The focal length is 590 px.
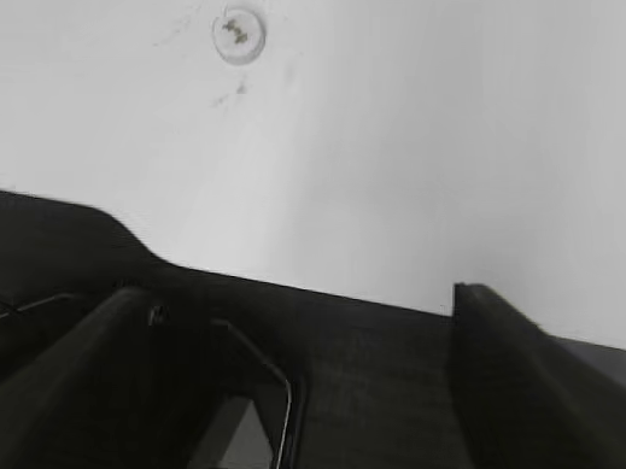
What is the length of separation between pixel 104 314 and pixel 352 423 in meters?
0.762

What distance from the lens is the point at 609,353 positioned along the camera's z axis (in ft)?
1.079

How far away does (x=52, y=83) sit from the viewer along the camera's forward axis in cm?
34.2

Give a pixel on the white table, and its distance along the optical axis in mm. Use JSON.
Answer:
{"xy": [461, 121], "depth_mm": 332}

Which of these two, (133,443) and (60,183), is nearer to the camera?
(133,443)

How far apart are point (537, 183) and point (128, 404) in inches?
11.01

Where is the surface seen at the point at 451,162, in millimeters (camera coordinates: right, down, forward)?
(78, -41, 333)

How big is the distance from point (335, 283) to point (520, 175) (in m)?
0.120

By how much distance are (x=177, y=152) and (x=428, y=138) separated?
144mm

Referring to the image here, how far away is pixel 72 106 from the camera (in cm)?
34.2

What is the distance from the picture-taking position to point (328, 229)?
0.335 m

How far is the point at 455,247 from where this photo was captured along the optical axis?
0.333 meters

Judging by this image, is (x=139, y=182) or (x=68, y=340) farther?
(x=139, y=182)

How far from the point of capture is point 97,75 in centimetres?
34.1

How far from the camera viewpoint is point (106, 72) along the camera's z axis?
0.341m

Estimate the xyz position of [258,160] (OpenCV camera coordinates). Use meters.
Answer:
(-0.031, -0.042, 0.337)

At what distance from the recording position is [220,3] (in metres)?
0.338

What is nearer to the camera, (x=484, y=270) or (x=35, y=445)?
(x=35, y=445)
